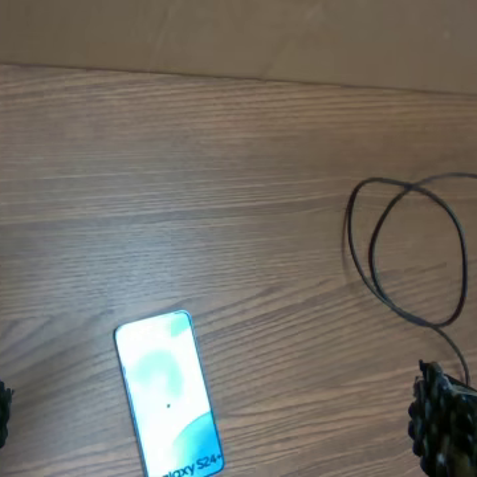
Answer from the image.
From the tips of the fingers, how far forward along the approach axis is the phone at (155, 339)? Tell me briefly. The phone at (155, 339) is 25.9cm ahead.
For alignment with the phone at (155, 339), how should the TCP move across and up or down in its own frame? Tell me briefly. The gripper should go 5.7cm to the left and 19.7cm down.
